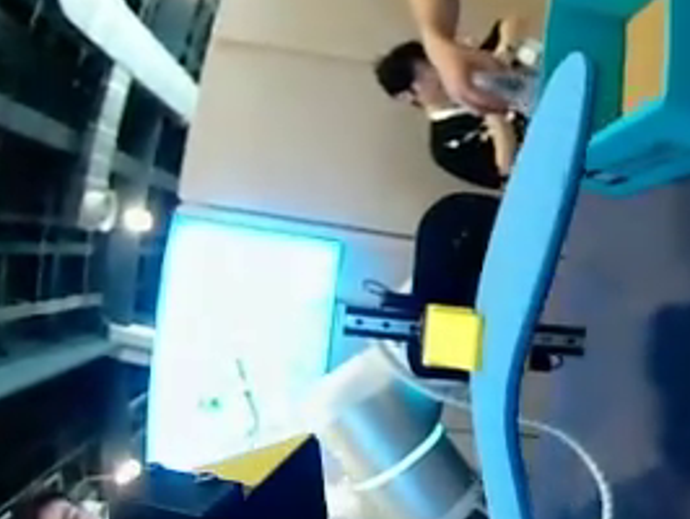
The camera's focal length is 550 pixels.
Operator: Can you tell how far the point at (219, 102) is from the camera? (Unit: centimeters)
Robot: Approx. 207.5 cm.
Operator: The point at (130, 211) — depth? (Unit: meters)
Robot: Approx. 5.851 m.
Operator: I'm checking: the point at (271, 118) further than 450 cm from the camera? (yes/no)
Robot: No.
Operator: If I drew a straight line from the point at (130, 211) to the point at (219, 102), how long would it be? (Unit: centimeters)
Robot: Approx. 424.5 cm.
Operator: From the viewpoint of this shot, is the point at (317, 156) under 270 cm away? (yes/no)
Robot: Yes.
